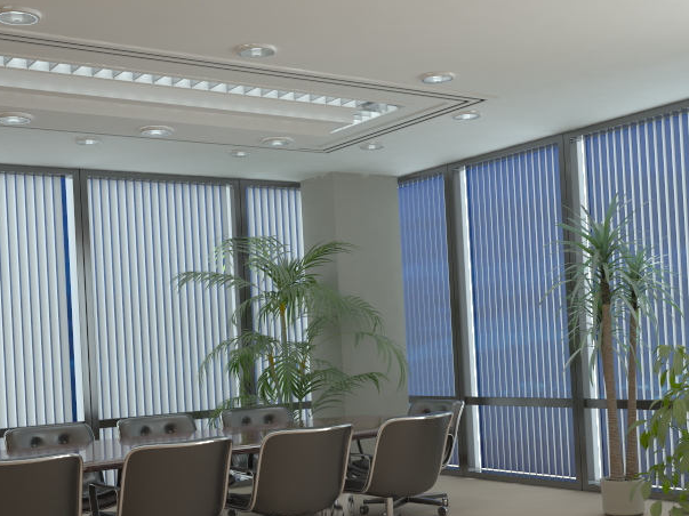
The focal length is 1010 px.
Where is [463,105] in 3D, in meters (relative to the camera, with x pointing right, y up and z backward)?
(0.86, 1.10, -7.38)

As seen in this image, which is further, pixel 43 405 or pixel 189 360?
pixel 189 360

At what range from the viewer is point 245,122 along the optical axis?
23.1 feet

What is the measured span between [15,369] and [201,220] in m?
2.27

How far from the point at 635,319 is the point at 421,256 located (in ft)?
12.9

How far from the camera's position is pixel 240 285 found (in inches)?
393

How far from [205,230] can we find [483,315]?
2.84 metres

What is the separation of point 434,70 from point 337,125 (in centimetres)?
118

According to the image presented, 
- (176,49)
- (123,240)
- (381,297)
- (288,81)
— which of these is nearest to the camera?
(176,49)

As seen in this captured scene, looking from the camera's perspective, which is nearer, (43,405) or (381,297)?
(43,405)

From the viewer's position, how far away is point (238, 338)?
907 centimetres

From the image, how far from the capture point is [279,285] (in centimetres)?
927

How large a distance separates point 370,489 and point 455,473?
3.35 m

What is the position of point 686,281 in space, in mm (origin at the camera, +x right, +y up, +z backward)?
(2637, -181, -7700)

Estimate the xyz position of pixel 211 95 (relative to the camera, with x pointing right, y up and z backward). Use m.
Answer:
(-0.87, 1.06, -6.77)

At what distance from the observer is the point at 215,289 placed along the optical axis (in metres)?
9.95

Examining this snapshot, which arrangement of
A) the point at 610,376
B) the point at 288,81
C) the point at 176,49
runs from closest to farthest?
the point at 176,49 → the point at 288,81 → the point at 610,376

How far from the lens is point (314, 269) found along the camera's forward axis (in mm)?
10206

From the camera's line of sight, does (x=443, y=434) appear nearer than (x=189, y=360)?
Yes

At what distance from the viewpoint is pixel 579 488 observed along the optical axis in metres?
8.35

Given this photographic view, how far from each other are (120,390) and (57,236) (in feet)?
4.93

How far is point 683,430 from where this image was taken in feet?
21.5

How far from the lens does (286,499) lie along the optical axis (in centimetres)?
596
